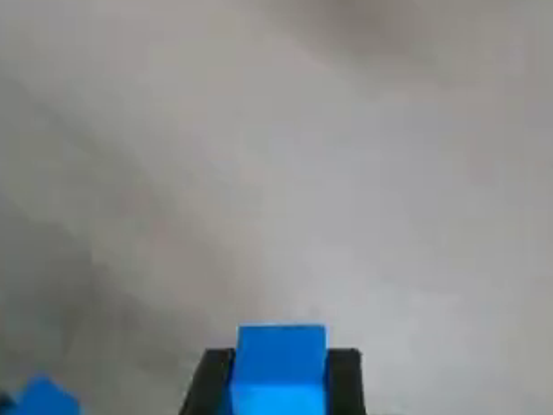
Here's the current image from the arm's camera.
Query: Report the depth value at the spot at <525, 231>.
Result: 24.9cm
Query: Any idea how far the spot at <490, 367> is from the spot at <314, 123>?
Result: 11.8cm
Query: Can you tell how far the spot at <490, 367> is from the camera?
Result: 27.1cm
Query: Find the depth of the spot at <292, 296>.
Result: 27.1cm
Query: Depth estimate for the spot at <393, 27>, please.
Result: 22.8cm
